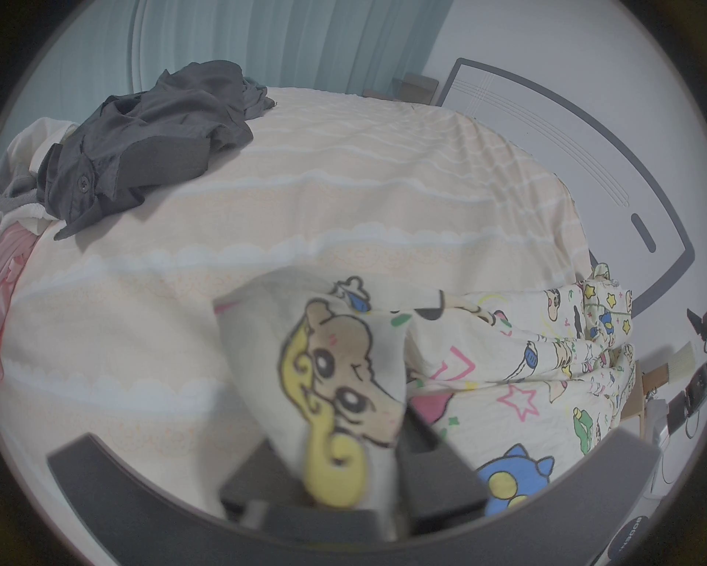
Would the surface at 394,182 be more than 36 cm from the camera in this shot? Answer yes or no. no
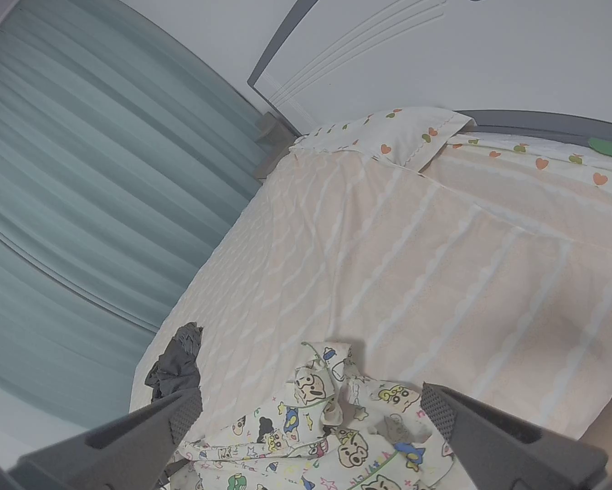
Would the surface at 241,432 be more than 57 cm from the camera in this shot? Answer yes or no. no
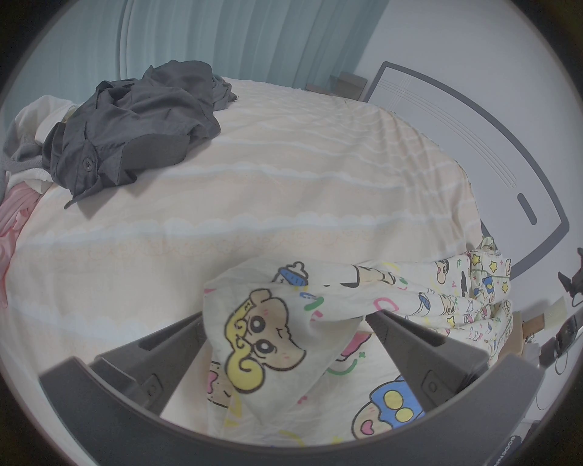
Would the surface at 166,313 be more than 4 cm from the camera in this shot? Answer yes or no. yes
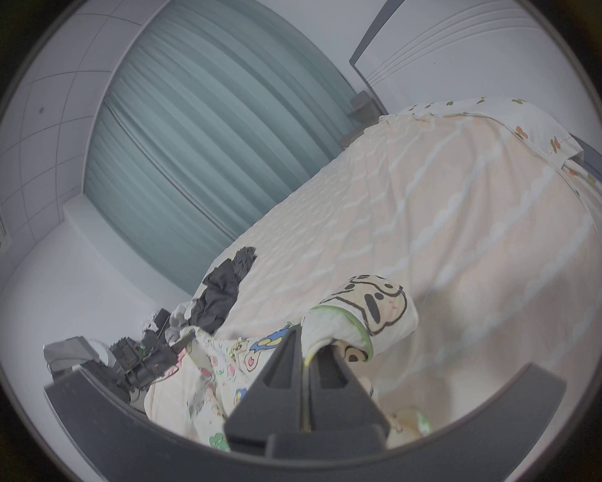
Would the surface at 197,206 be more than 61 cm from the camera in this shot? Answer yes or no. yes
